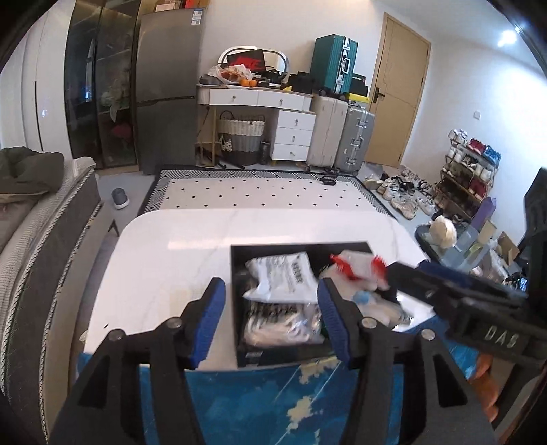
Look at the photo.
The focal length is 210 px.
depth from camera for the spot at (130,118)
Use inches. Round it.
52 in
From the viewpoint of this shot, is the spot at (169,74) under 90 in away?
Yes
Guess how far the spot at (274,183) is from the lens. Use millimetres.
1681 mm
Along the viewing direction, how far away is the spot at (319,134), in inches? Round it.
69 in
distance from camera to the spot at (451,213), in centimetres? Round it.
176 cm
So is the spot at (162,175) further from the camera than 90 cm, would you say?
Yes
